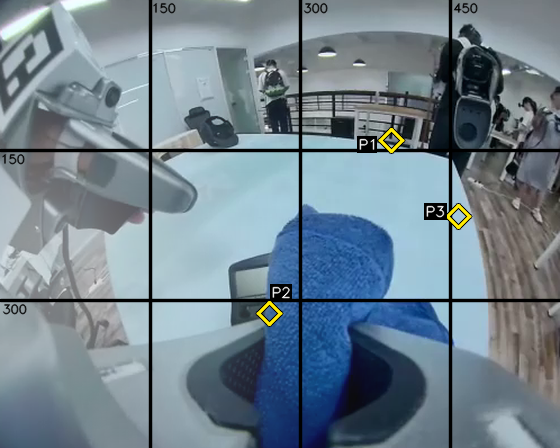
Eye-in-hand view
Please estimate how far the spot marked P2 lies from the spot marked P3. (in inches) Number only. 13
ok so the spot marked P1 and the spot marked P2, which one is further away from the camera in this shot spot marked P1
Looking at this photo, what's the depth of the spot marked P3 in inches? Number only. 8
